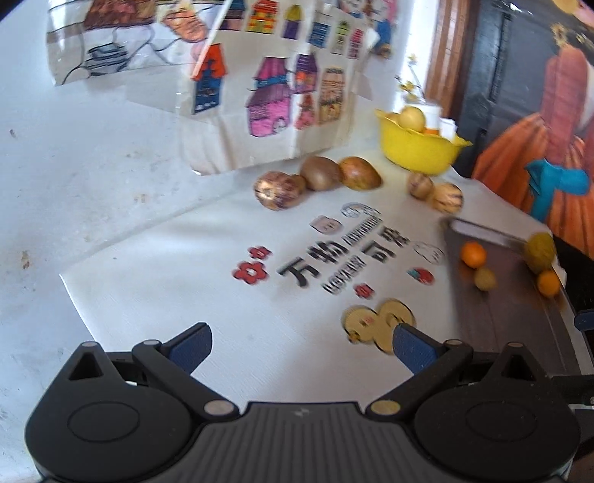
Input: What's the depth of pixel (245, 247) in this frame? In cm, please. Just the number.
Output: 28.7
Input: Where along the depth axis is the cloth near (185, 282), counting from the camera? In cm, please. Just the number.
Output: 23.5
